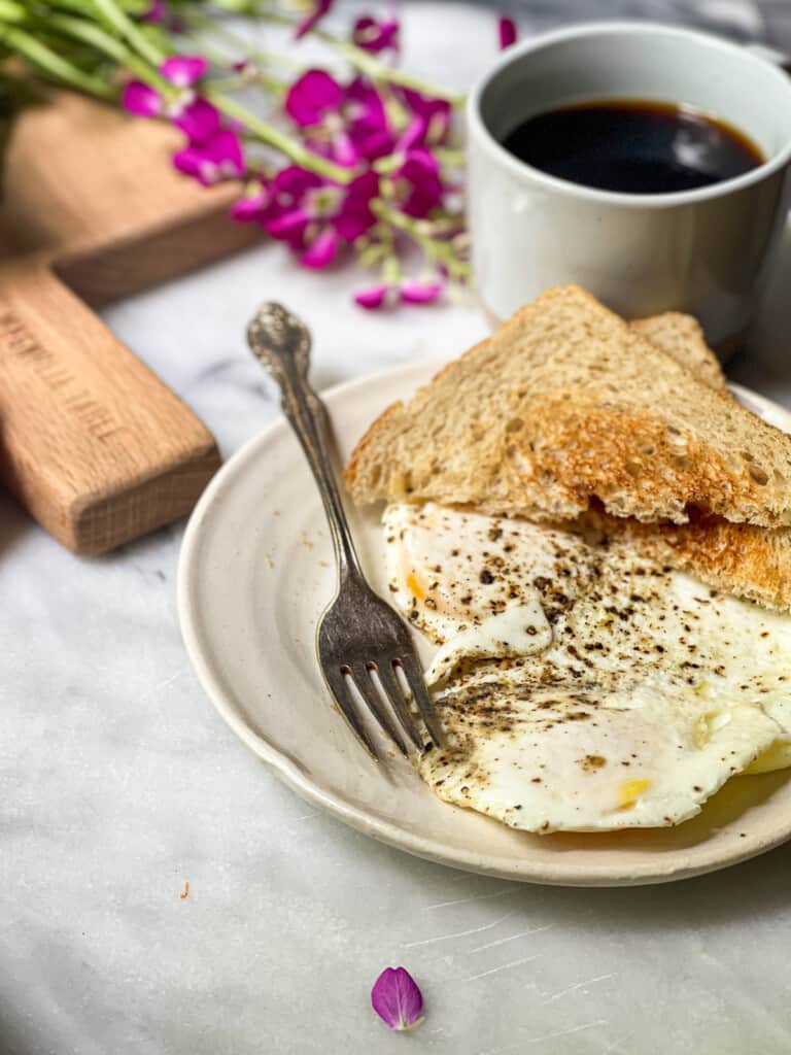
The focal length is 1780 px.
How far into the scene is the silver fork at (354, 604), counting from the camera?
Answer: Approximately 49.8 centimetres
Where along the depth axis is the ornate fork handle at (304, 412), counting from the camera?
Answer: Approximately 54.5 centimetres
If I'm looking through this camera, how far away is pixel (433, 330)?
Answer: Approximately 63.8 centimetres
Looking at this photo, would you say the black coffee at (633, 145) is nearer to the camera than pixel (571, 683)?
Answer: No
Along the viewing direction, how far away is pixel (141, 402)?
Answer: Approximately 56.9 centimetres
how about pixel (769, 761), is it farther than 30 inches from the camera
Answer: No
